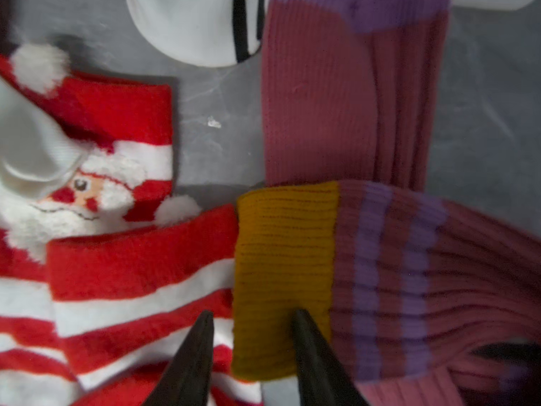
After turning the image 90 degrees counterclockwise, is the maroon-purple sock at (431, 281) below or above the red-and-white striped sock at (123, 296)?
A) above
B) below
A)

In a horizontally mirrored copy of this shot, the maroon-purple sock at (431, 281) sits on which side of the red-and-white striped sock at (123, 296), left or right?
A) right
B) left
B)

